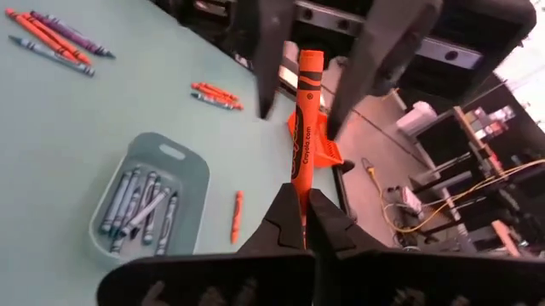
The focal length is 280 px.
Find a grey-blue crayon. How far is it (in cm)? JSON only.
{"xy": [123, 183], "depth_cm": 33.1}
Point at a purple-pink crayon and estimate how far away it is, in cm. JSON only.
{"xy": [49, 20], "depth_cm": 37.1}
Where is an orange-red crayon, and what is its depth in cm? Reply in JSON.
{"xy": [60, 49], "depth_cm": 36.3}
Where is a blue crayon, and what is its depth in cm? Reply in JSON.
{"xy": [31, 46], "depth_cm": 34.0}
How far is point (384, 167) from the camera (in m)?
3.316
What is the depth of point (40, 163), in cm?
28.9
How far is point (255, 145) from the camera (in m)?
0.561
